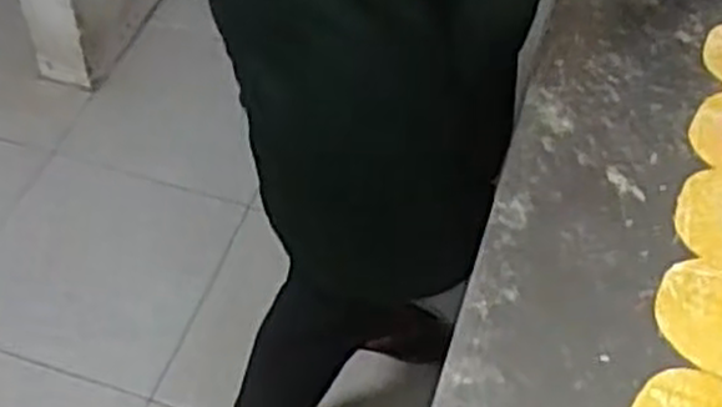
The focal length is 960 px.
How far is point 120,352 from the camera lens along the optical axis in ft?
4.626

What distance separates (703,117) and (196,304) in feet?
3.066

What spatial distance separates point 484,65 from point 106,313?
847 mm

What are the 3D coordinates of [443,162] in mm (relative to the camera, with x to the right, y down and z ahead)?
(77, -38, 904)

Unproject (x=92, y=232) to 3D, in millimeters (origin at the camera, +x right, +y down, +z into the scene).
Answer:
(-433, 47, 1539)

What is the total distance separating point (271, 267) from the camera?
1.442 metres

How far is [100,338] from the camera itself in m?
1.428

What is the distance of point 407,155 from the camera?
901 millimetres

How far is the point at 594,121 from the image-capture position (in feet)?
2.241

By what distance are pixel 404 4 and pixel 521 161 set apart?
0.581ft

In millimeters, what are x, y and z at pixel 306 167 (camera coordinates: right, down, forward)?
(-53, -35, 930)

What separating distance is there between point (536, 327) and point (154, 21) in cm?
141.7

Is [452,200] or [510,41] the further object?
[452,200]

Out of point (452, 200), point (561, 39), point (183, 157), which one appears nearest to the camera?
point (561, 39)

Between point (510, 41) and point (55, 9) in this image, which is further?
point (55, 9)

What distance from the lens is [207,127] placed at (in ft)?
5.406

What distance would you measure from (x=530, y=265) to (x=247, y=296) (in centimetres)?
85.6

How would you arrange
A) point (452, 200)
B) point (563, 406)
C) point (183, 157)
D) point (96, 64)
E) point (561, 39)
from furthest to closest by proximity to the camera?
point (96, 64), point (183, 157), point (452, 200), point (561, 39), point (563, 406)

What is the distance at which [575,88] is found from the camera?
2.293ft

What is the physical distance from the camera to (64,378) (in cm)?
139.3

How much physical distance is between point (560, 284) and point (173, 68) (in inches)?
50.96

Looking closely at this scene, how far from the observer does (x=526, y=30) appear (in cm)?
79.4

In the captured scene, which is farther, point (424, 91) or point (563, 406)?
point (424, 91)
